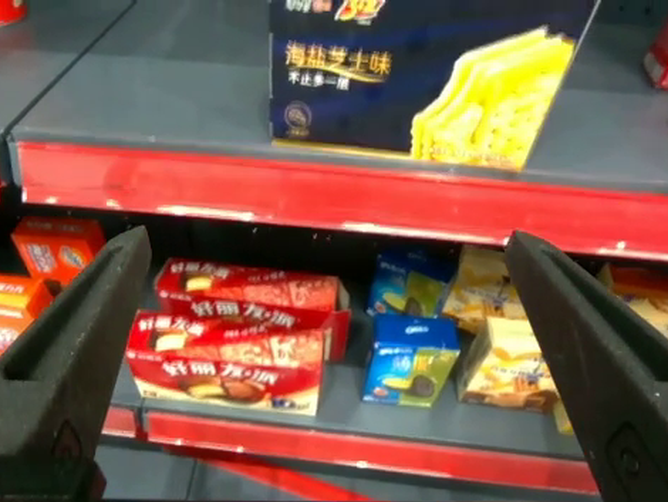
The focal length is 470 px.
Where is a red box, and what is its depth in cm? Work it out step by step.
Position in the image: (206, 290)
Endpoints: (164, 268), (349, 324)
Apparent size = sqrt((349 - 164)**2 + (324 - 268)**2) = 193 px
Real size ~ 24.6 cm
Depth = focal length * real size / apparent size = 470 * 24.6 / 193 = 59.9 cm
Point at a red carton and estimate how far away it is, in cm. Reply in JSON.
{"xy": [216, 361], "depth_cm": 51.4}
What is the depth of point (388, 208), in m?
0.275
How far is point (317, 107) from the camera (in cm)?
26.1
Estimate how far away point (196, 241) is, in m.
0.739
